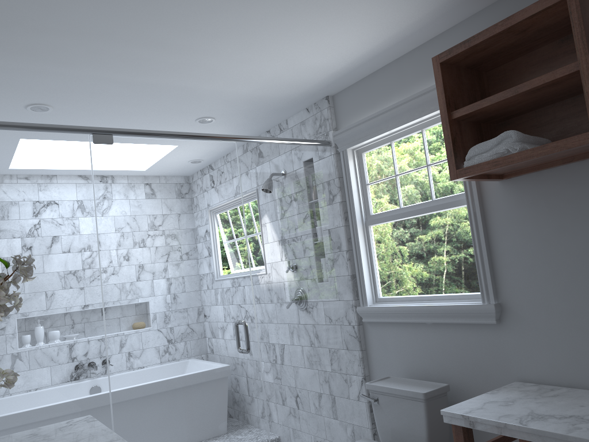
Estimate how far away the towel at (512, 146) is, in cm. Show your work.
Endpoints: (463, 166), (550, 141)
Real size ~ 38.8 cm
Apparent size = sqrt((550 - 463)**2 + (166 - 141)**2) = 91 px
Focal length ~ 510 px
Depth = focal length * real size / apparent size = 510 * 38.8 / 91 = 217.5 cm
